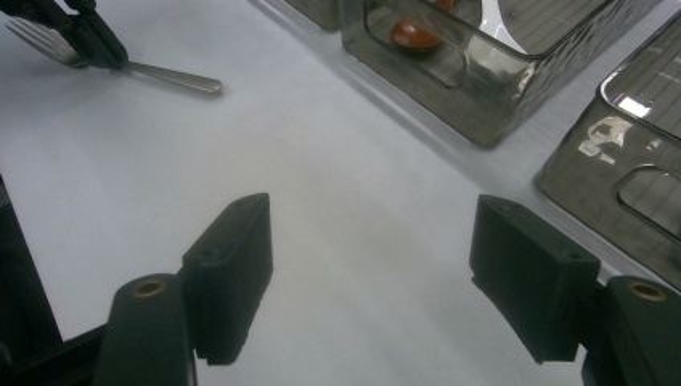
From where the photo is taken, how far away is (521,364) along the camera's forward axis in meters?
0.170

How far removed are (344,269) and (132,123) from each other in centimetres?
19.8

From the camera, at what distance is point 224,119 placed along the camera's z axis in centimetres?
25.9

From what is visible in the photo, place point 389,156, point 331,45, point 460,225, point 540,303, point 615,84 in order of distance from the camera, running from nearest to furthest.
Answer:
point 540,303
point 615,84
point 460,225
point 389,156
point 331,45

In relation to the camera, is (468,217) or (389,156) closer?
(468,217)

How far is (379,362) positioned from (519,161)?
0.151 metres

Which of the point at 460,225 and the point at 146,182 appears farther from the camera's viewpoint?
the point at 146,182

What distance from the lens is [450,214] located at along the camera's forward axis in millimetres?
211

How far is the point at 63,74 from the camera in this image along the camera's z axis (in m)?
0.295

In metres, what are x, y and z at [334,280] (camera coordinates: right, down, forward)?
(-0.002, 0.048, 0.196)

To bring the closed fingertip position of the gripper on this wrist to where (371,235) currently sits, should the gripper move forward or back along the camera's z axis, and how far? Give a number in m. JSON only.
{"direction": "forward", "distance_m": 0.095}

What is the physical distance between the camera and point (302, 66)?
0.281m

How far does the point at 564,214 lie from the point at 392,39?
6.57 inches

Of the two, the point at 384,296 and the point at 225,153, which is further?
the point at 225,153

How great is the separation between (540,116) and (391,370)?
19.4 cm

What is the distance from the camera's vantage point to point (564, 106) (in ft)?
0.797

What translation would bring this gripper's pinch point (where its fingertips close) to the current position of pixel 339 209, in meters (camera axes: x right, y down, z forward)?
(-0.009, 0.001, 0.105)

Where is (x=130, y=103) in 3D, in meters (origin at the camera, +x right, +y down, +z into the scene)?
(-0.165, -0.072, 0.274)

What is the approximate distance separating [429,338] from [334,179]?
109 mm

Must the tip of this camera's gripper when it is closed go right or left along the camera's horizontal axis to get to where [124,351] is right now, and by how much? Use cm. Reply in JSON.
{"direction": "left", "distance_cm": 4.1}

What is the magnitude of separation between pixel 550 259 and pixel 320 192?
164mm

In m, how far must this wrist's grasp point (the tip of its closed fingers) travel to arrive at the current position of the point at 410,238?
0.100

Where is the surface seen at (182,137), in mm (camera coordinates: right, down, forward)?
(-115, -41, 254)

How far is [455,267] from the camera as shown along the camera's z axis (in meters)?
0.195

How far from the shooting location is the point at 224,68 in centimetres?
28.6

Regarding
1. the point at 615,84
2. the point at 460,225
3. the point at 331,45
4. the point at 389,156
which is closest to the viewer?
the point at 615,84

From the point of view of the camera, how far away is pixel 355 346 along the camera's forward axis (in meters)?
0.179
